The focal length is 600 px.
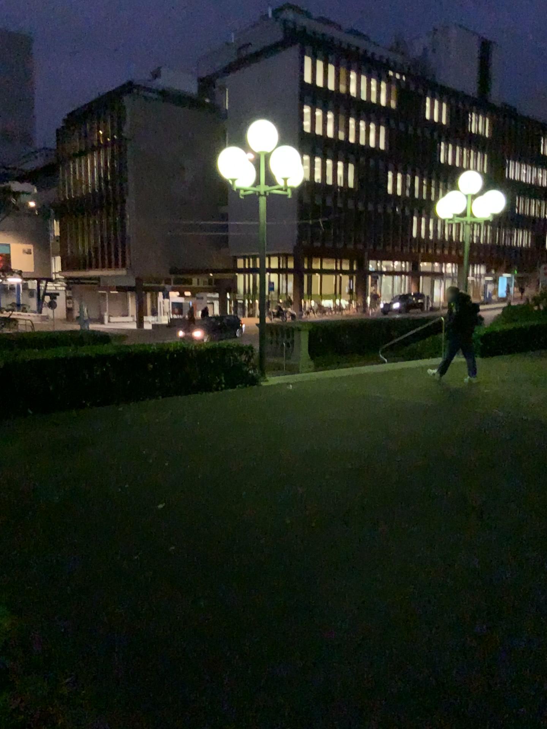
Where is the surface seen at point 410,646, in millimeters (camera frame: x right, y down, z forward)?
(616, 1296, 2701)

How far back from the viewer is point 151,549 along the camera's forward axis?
3.69 meters

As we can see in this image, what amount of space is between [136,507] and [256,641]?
1.89 meters

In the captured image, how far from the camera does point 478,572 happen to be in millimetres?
3404

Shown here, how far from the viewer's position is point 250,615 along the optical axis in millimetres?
2957

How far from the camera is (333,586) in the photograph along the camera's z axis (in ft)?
10.6

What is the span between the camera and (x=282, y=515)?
424 centimetres

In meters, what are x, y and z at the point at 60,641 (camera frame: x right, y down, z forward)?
(-0.96, 1.29, 2.74)

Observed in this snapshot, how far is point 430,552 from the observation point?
3.66m

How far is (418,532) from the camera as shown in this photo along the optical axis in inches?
156

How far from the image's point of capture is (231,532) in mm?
3951

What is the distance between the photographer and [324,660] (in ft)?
8.52

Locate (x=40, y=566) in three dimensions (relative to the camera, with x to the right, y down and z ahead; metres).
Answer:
(-1.34, 1.21, 3.48)

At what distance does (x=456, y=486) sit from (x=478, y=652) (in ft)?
7.50
